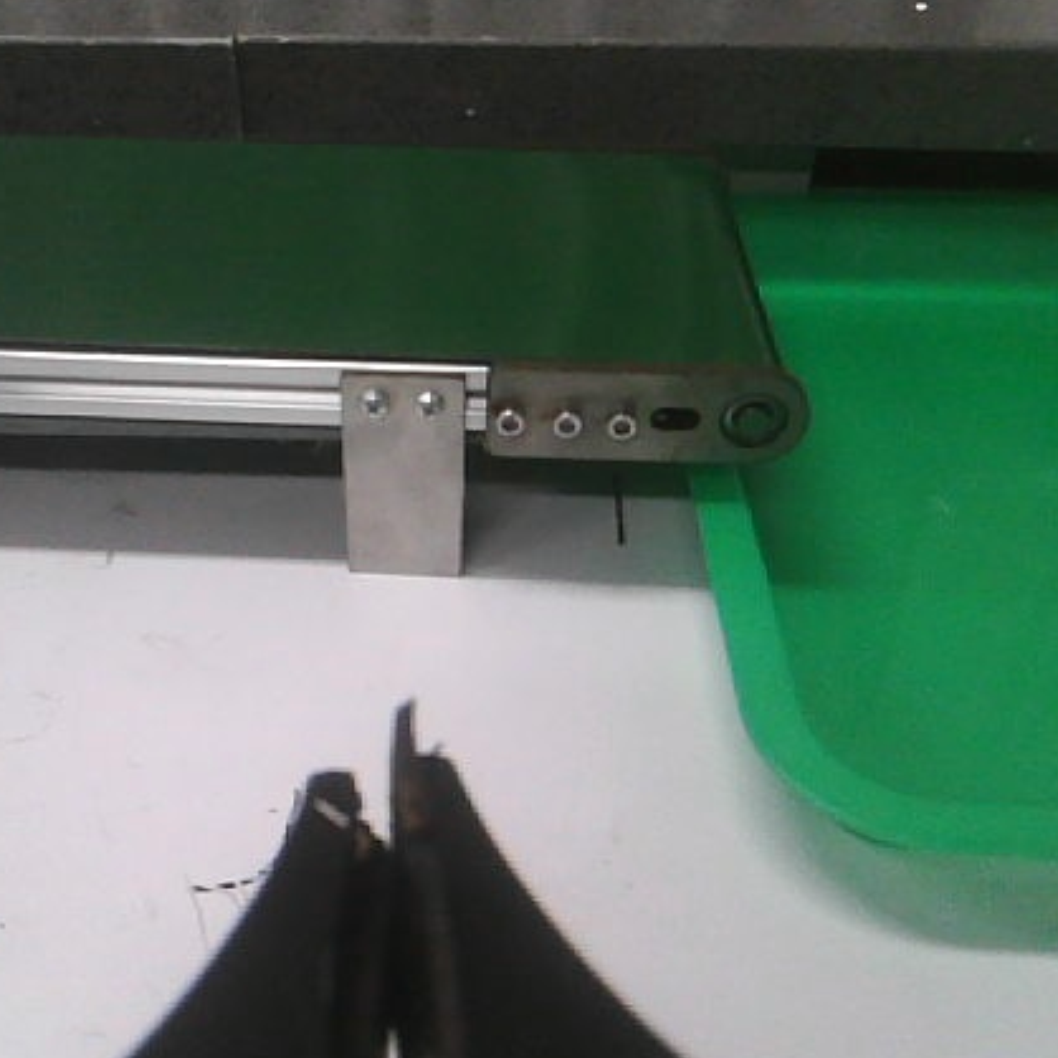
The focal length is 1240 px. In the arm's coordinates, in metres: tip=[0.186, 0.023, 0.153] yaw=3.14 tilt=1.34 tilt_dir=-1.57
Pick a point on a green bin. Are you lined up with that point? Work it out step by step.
Green bin: at (975, 525)
Where the gripper would land, going straight down: below the picture
Gap right in the picture: about 0.177 m
Gap up in the picture: about 0.236 m
Picture right, in the arm's axes = (cos(yaw), sin(yaw)) = (cos(3.14), sin(3.14)) = (-1.000, 0.002)
Picture up, in the arm's axes = (-sin(yaw), cos(yaw)) = (-0.002, -1.000)
Move = gap right * picture right + gap up * picture up = 0.177 * (-1.000, 0.002) + 0.236 * (-0.002, -1.000) = (-0.177, -0.236) m
Target = tip + move = (0.186, 0.023) + (-0.177, -0.236) = (0.009, -0.213) m
Length of the move = sqrt((-0.177)^2 + (-0.236)^2) = 0.295 m
Lined up (within 0.02 m)? 0.295 >= 0.02, so no
